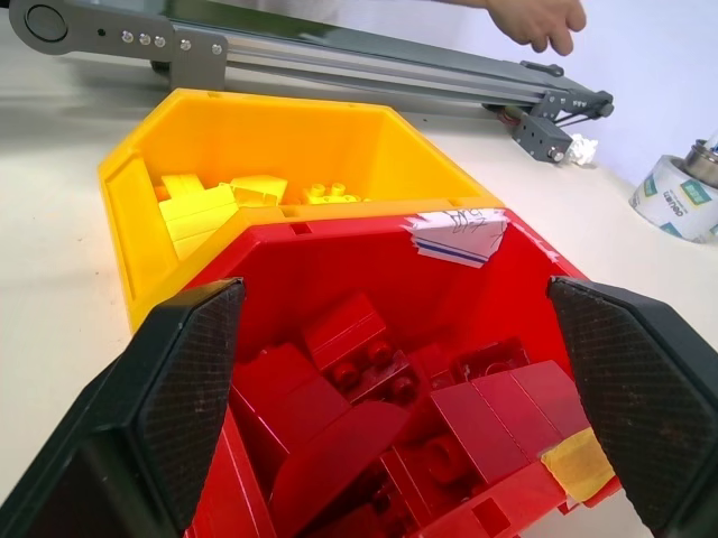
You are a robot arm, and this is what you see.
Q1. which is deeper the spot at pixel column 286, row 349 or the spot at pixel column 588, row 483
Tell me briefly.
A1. The spot at pixel column 286, row 349, I'd say.

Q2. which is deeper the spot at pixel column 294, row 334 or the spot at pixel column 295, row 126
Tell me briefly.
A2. The spot at pixel column 295, row 126, I'd say.

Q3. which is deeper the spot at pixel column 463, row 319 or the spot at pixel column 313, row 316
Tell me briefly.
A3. The spot at pixel column 463, row 319, I'd say.

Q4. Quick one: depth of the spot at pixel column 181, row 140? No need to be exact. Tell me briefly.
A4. It's roughly 9 in from the lens.

